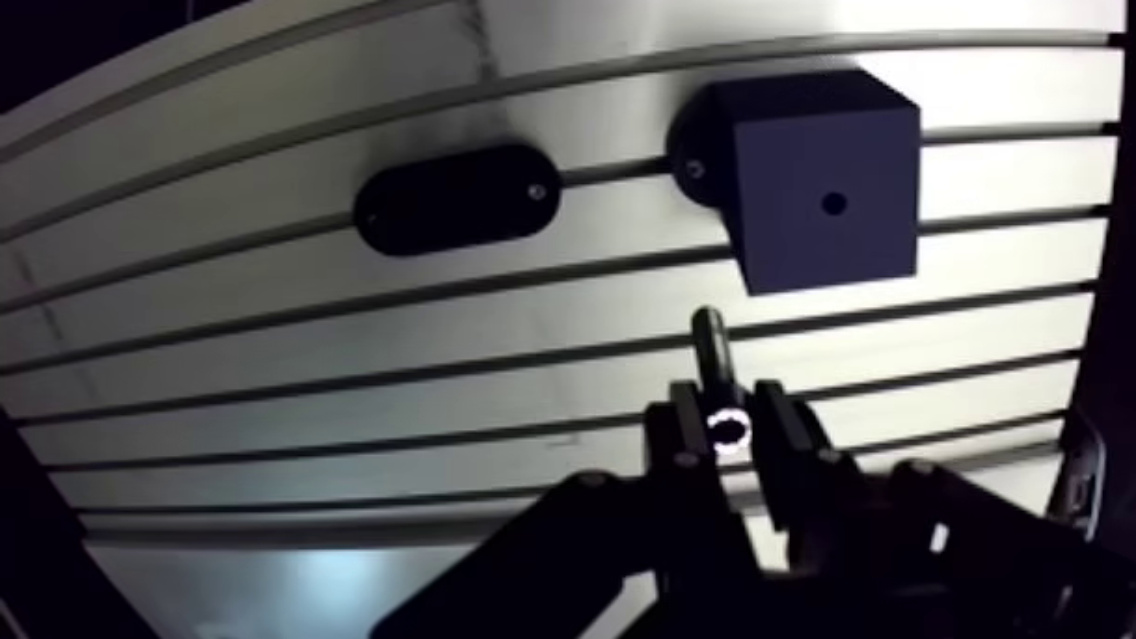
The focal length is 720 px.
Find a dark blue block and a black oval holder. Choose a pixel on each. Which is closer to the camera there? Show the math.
Dark blue block: at (820, 168), depth ≈ 25.7 cm
Black oval holder: at (455, 196), depth ≈ 32.6 cm
Depths: 25.7 < 32.6
Answer: dark blue block
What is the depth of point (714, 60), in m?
0.309
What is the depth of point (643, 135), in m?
0.324
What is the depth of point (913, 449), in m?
0.427
